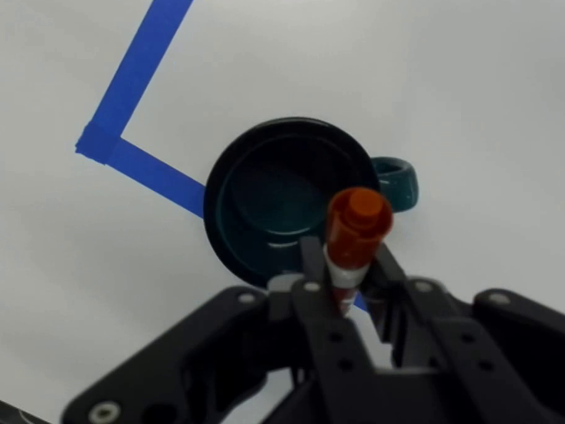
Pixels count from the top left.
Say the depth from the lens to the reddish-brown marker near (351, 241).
It's roughly 13.2 cm from the lens.
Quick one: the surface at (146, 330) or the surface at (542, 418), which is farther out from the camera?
The surface at (146, 330), I'd say.
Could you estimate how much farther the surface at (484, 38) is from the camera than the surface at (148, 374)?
My estimate is 24.4 cm.
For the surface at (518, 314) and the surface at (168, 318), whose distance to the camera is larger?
The surface at (168, 318), by depth.
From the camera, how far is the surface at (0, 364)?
That's 38.8 cm.
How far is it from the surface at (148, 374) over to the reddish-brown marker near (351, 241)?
The distance is about 6.8 cm.
